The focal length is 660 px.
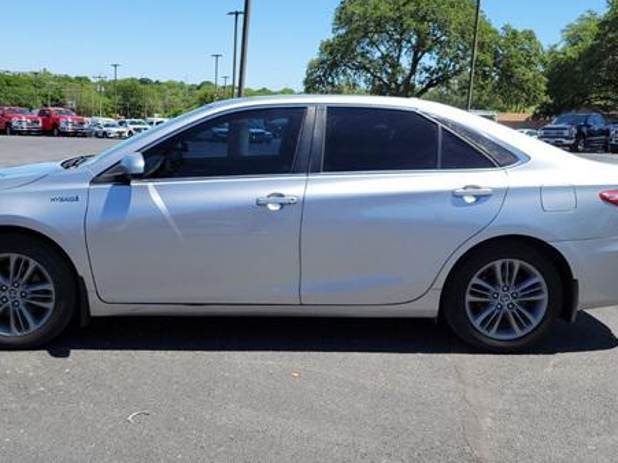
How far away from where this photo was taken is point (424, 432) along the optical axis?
322cm

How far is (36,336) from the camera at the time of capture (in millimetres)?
3966

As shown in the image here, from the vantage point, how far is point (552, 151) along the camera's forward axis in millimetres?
4364

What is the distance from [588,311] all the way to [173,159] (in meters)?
3.45

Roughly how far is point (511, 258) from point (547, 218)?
0.32 metres

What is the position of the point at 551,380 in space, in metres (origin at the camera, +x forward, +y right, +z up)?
(3.91, 1.41, -0.86)

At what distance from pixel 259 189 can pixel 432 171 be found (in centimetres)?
109

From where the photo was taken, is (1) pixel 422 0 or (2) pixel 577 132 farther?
(1) pixel 422 0

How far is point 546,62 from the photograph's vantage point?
5327 cm

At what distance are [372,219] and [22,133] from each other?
43974mm

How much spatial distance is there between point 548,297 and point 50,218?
10.3 feet

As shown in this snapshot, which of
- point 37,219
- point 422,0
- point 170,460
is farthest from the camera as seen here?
point 422,0

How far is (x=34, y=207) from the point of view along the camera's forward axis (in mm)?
3864

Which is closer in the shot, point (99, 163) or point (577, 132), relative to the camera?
point (99, 163)

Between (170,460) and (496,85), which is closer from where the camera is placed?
(170,460)

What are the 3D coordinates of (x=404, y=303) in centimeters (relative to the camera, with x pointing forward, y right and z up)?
(414, 60, -45)

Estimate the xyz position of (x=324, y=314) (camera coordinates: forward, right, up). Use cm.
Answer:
(413, 9, -52)

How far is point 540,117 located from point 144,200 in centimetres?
6761

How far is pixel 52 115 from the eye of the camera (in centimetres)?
4436

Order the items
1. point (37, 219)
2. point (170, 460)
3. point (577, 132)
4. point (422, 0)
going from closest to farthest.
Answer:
point (170, 460) → point (37, 219) → point (577, 132) → point (422, 0)

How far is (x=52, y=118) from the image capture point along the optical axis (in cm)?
4408

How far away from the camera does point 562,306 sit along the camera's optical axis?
14.1 feet

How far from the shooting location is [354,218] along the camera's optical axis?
13.1 feet
